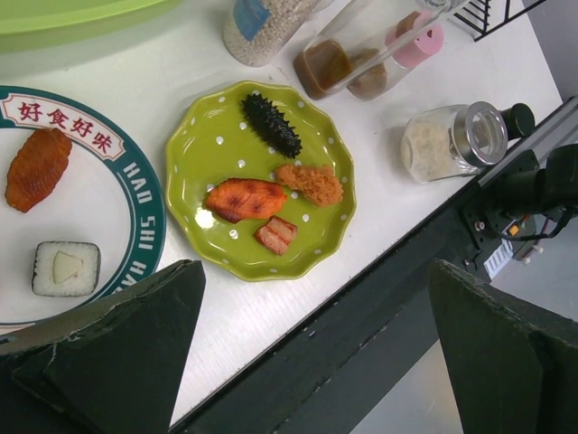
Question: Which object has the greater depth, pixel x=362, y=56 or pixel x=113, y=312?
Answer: Pixel x=362, y=56.

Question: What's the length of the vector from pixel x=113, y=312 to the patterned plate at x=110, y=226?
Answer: Approx. 0.265 m.

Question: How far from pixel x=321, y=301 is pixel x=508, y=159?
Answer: Approx. 0.380 m.

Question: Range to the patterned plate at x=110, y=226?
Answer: Approx. 0.336 m.

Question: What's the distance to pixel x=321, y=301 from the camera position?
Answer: Approx. 0.417 m.

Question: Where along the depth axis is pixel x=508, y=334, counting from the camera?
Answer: Approx. 0.083 m.

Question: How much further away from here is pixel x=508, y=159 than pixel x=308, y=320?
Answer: Approx. 0.150 m.

